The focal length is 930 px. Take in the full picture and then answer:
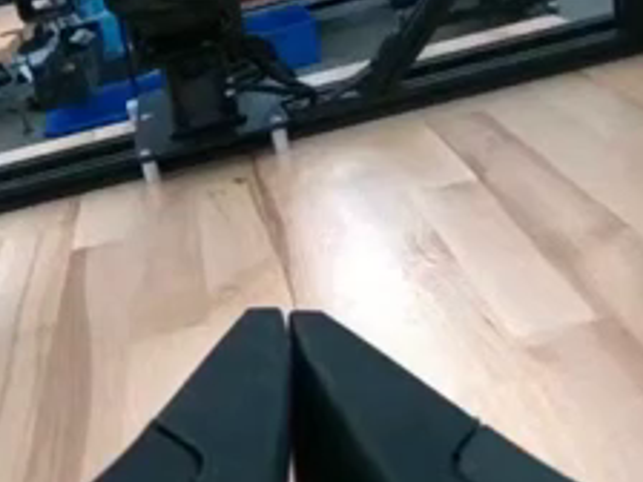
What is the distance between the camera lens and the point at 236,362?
0.089 meters

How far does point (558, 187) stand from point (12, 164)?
18.27 inches

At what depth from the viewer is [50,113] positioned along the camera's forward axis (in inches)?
106.18

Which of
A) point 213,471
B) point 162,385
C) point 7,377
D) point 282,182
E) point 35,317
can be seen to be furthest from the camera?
point 282,182

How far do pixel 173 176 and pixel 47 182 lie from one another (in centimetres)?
10.6

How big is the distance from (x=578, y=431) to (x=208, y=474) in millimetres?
333

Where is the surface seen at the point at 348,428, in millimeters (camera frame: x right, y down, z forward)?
(2, 15, 77)

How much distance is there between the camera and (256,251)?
58.0cm

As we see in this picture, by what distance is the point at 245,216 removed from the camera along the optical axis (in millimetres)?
635

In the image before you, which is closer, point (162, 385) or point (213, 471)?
point (213, 471)

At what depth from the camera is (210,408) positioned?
0.078 meters

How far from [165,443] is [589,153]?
1.911ft

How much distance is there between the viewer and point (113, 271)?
592mm

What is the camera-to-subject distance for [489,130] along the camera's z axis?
69.5cm

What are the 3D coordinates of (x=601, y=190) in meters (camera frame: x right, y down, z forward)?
(0.160, -0.030, 0.565)

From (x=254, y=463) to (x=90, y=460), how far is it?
36.8 centimetres

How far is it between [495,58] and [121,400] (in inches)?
18.88

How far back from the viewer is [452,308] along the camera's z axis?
1.563ft

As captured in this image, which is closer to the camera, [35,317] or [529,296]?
[529,296]

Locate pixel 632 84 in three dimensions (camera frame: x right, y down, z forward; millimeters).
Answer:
(227, -117, 717)

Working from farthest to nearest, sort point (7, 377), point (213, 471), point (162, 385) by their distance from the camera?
point (7, 377), point (162, 385), point (213, 471)

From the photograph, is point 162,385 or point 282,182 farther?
point 282,182

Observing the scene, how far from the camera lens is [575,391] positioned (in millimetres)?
400
